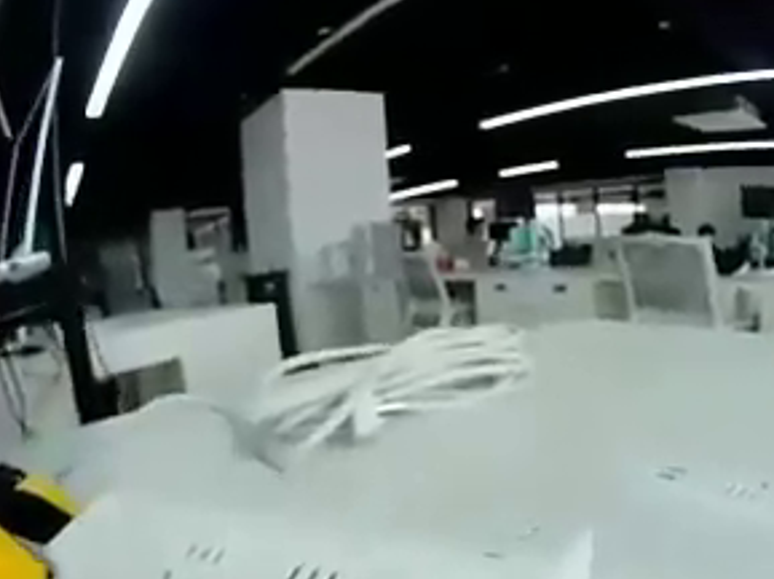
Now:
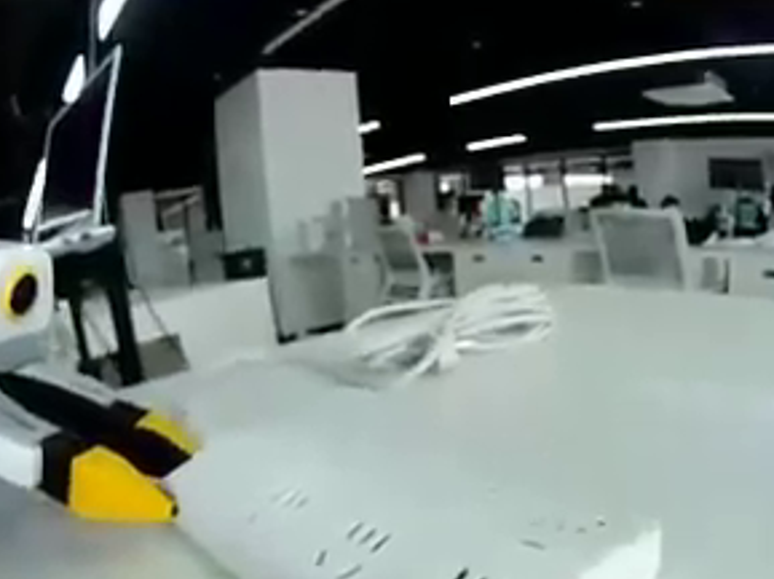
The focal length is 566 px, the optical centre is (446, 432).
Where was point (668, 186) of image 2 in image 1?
[701, 214]
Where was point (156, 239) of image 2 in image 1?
[186, 258]
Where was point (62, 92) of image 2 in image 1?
[85, 109]
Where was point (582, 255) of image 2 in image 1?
[606, 286]
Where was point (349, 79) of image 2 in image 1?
[377, 101]
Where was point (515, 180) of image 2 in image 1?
[547, 208]
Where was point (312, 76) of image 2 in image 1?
[338, 98]
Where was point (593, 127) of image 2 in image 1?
[625, 154]
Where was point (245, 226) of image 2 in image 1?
[269, 248]
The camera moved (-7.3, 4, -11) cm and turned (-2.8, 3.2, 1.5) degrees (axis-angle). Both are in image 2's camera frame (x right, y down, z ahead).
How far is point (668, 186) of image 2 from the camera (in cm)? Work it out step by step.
In image 1: (701, 214)
Lens distortion: too large to triangulate
Estimated depth ≈ 459.7 cm
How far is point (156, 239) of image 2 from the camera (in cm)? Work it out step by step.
In image 1: (186, 258)
Lens distortion: too large to triangulate
Estimated depth ≈ 465.6 cm
